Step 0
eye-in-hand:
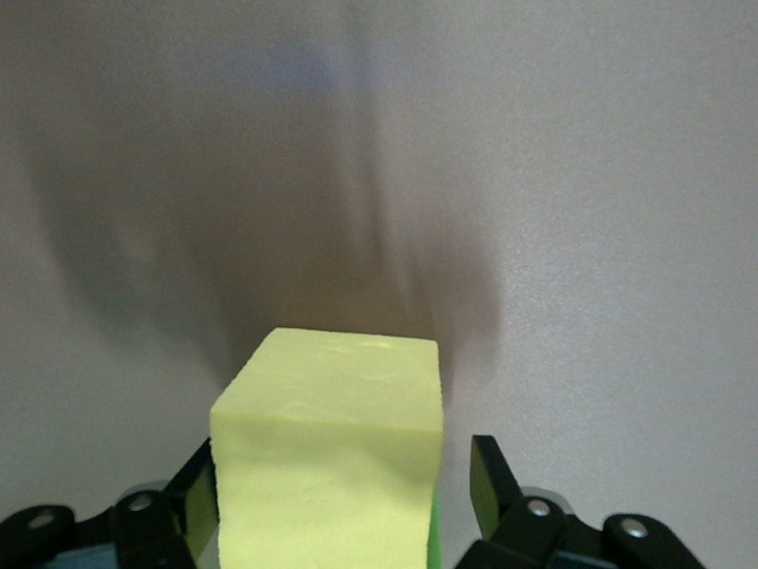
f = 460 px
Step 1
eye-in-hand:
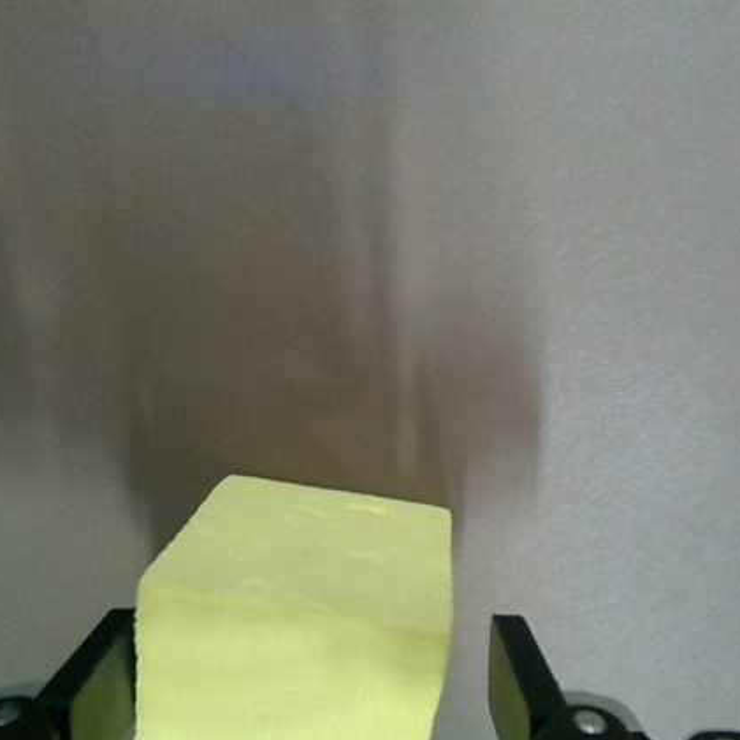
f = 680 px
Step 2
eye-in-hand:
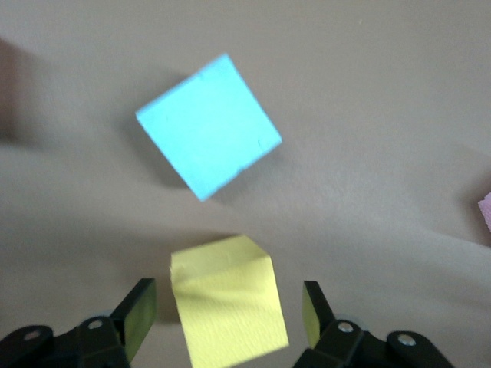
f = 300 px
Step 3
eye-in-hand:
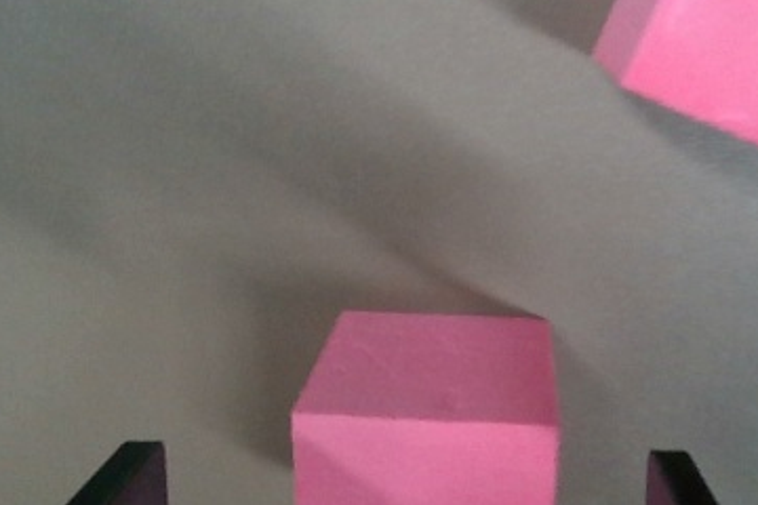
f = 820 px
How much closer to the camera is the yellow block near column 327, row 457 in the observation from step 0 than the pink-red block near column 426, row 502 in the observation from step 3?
61 millimeters
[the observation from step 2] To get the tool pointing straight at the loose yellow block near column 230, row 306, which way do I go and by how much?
right by 0 millimeters, down by 9 millimeters
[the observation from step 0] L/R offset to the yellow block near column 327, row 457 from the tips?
left by 4 millimeters
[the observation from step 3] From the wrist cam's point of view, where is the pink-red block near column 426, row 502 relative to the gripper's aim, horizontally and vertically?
right by 3 millimeters, down by 11 millimeters
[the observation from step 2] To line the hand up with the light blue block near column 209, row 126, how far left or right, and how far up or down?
left by 11 millimeters, up by 95 millimeters
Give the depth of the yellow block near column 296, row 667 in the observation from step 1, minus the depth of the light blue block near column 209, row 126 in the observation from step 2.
-41 millimeters
